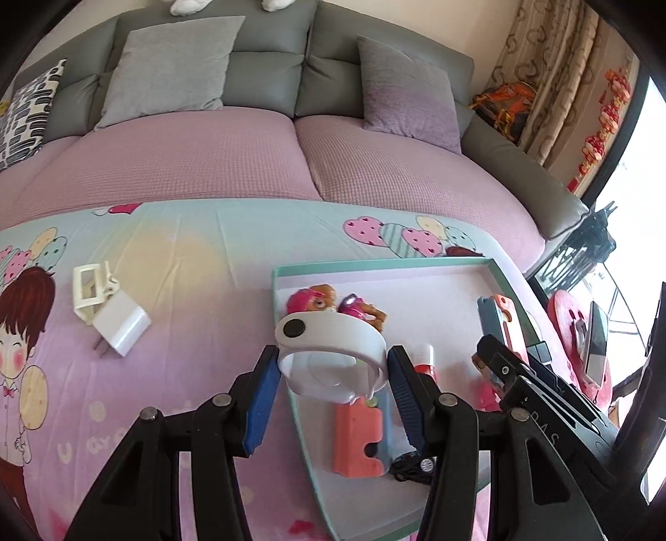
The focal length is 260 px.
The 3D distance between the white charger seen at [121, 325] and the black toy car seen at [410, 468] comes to 245 mm.
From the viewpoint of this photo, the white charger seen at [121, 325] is 150 mm away.
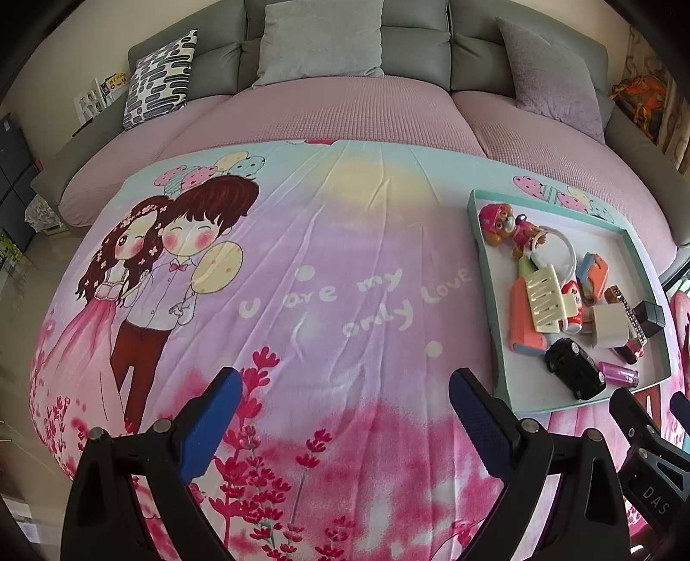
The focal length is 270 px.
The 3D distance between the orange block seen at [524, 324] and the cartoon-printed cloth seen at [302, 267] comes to 208 mm.
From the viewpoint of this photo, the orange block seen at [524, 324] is 183 mm away.
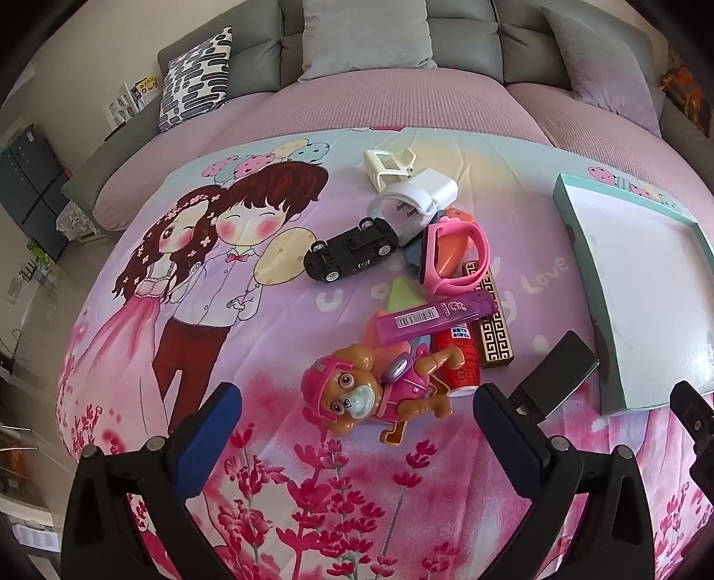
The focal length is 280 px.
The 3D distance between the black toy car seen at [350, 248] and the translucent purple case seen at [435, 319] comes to 87 mm.
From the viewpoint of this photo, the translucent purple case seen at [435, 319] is 161 mm away.
